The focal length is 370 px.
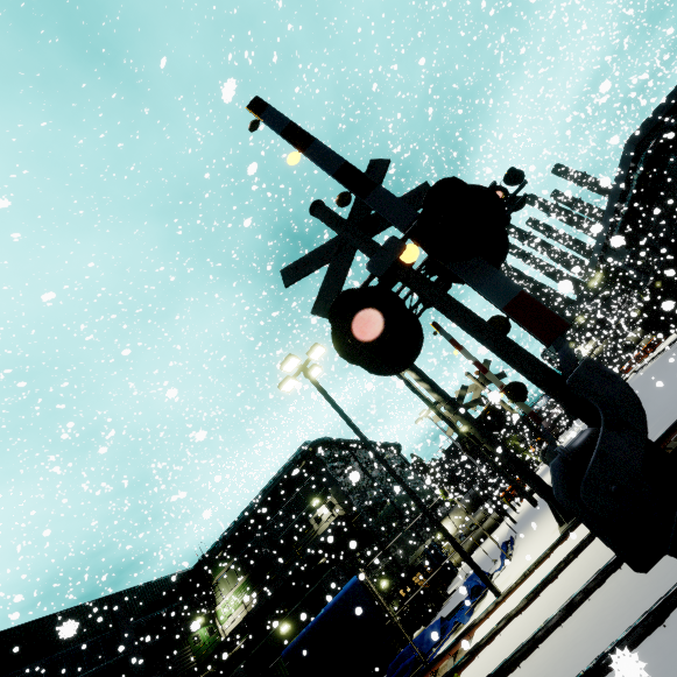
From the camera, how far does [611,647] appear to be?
12.2 feet

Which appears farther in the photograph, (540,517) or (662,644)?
(540,517)

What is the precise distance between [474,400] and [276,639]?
19537 millimetres

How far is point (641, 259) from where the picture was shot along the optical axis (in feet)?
118

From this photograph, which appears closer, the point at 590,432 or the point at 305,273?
the point at 590,432

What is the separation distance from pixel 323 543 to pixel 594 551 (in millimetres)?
26521

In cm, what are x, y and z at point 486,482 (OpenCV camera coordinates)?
(2555, 2477, 6397)

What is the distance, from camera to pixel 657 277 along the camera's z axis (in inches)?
1405

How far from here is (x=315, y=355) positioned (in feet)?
49.9

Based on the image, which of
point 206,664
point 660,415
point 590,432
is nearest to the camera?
point 590,432

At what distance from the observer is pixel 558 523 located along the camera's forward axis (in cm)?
1044

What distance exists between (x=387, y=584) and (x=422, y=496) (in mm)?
21667

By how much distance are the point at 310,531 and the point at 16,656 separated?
18.8 meters

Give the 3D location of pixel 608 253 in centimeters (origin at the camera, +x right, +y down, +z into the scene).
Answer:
(2878, -908, 3887)

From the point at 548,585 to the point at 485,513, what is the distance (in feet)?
99.1

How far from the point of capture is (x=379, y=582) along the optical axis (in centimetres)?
2409

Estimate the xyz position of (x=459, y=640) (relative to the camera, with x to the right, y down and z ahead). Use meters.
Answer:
(3.11, 7.70, 9.58)

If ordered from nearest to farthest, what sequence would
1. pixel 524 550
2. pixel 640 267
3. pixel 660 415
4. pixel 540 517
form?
pixel 524 550
pixel 660 415
pixel 540 517
pixel 640 267

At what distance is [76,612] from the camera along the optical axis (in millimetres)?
26202

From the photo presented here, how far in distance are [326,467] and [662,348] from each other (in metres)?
35.6

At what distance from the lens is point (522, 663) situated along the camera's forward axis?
5551mm

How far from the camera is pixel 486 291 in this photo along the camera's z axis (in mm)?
3188

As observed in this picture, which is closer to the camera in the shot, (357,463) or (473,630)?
(473,630)
